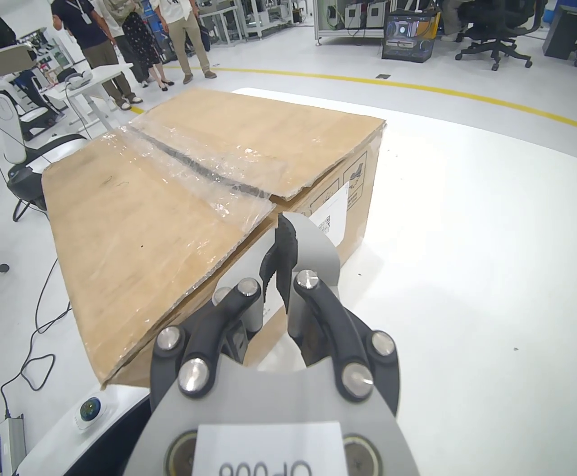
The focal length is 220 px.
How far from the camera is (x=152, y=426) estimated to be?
5.2 cm

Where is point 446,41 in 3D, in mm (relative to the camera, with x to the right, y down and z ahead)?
(2010, -2289, 2322)

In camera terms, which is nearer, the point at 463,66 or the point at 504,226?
the point at 504,226

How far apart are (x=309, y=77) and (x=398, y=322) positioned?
8.888 feet

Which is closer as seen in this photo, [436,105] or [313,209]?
[313,209]

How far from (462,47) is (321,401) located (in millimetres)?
3611

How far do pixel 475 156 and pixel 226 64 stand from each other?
3885 millimetres

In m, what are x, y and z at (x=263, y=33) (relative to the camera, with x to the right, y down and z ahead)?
(-0.297, -3.685, 3.815)

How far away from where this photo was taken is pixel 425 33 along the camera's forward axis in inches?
75.33

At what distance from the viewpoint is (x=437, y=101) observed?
5.176ft

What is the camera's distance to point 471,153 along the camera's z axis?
13.78 inches

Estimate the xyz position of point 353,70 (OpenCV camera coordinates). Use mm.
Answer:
(773, -1694, 2180)

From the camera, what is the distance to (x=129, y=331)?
103 millimetres

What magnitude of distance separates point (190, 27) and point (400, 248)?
11.380 ft

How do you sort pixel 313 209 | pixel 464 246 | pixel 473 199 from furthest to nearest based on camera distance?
pixel 473 199 > pixel 464 246 > pixel 313 209

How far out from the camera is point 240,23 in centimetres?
370.7

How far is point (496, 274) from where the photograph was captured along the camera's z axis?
23.3 cm

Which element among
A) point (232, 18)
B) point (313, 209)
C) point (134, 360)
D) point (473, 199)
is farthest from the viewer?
point (232, 18)

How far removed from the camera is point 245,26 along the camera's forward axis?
3.702m

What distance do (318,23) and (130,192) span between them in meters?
3.832

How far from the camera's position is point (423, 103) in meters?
1.591

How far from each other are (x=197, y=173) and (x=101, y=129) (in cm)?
334.0
